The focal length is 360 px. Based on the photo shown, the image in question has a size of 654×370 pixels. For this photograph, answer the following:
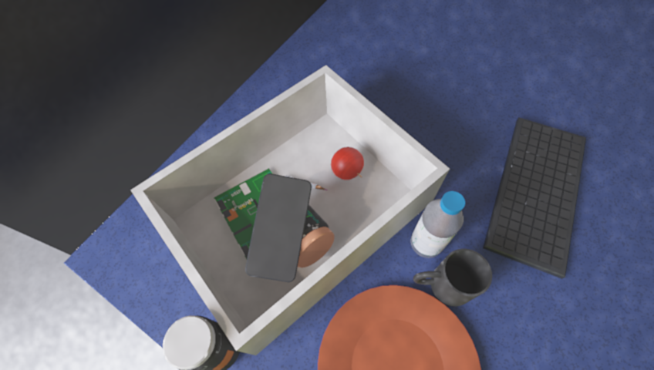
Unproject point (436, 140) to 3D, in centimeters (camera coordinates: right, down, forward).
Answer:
(22.2, -9.0, 73.4)

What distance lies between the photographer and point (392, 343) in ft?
1.83

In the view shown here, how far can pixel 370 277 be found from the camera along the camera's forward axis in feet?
2.00

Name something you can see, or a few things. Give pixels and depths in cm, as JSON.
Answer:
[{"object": "jar", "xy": [198, 345], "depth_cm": 44.0}, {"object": "bottle", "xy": [438, 225], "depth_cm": 51.2}, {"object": "keyboard", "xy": [537, 197], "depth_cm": 65.2}, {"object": "mug", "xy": [460, 275], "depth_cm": 60.2}]

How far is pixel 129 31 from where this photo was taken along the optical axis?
668 millimetres

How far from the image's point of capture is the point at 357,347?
1.823ft

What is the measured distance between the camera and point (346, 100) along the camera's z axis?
0.67 meters

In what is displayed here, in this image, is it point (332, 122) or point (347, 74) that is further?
point (347, 74)

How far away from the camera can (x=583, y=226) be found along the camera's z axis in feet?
2.10

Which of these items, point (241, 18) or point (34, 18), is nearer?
point (34, 18)

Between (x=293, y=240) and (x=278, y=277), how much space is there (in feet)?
0.18

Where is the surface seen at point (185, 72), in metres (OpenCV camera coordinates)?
(-0.325, -0.258, 0.830)

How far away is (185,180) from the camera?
616 mm

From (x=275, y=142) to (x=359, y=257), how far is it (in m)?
0.29

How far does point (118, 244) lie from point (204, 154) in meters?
0.24

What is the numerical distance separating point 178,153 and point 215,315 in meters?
0.39

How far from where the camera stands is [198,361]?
1.417 feet

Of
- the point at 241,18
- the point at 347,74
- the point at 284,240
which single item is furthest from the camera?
the point at 241,18
